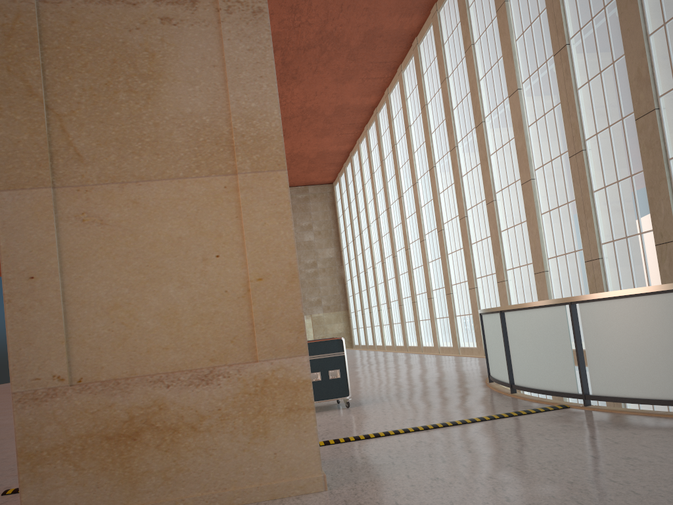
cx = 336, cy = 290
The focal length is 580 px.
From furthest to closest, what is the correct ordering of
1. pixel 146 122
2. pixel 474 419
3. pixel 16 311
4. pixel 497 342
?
pixel 497 342
pixel 474 419
pixel 146 122
pixel 16 311

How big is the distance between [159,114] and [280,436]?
12.3ft

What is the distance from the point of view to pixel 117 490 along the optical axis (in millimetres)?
5914

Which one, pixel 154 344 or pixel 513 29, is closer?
pixel 154 344

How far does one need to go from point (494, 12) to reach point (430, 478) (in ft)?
73.7

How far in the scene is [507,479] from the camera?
229 inches

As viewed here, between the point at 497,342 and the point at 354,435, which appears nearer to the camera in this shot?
the point at 354,435

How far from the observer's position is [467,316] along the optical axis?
29755mm

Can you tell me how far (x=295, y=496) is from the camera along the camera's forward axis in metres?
6.13

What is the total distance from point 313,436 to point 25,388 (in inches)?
117

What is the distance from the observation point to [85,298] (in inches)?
238

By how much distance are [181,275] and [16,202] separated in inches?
71.7

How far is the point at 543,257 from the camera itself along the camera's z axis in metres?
21.6

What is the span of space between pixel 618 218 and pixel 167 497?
1591cm

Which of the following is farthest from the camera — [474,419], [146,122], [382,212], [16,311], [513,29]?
[382,212]

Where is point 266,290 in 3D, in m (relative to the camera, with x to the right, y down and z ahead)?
(-0.76, 0.00, 6.33)

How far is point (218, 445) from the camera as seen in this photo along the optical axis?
6108 mm

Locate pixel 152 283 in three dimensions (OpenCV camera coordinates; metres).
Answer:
(-1.96, -0.08, 6.18)

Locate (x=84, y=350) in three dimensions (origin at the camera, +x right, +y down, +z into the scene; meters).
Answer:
(-2.60, 0.61, 6.01)

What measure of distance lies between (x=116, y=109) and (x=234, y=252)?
1.99 metres

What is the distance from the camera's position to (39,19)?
6228mm

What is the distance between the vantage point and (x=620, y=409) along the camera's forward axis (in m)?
8.62

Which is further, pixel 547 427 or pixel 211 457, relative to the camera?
pixel 547 427
